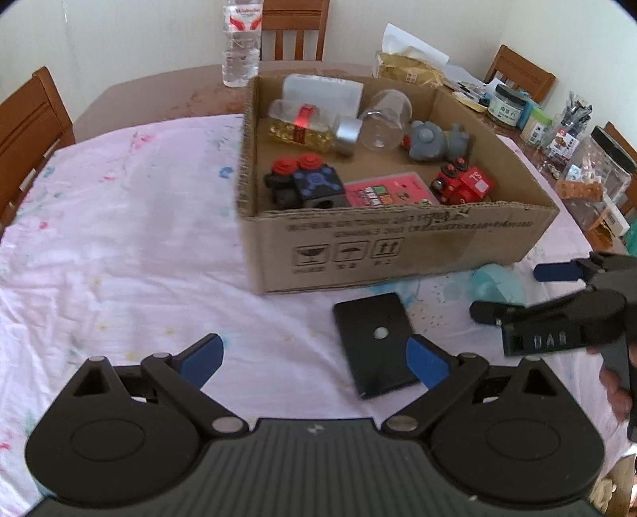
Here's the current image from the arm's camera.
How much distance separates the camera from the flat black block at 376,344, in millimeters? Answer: 182 mm
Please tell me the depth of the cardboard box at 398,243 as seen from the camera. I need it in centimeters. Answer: 17.8 cm
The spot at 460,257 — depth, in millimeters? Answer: 206 mm
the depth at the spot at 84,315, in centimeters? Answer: 17.2 cm
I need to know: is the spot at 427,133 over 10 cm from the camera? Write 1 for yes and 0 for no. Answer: 1
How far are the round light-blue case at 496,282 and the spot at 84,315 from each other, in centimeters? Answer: 32.0 cm
